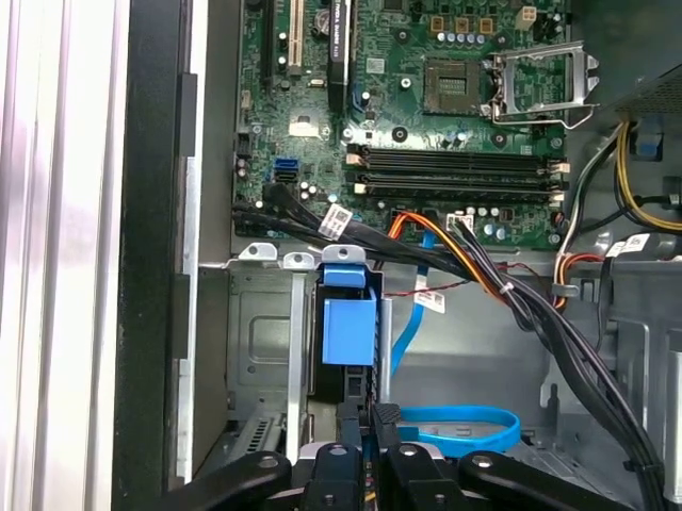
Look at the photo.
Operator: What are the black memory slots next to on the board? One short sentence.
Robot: The memory slots are next to the CPU socket, just below it in the image.
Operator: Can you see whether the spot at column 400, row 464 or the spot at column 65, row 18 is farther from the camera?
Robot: spot at column 65, row 18
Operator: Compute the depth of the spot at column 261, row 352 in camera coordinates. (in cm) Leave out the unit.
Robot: 32
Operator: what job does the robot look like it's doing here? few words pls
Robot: Working on a computer's internal parts
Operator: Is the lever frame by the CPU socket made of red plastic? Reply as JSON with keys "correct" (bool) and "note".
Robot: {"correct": false, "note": "The lever frame by the CPU socket is silver metal, not red plastic."}
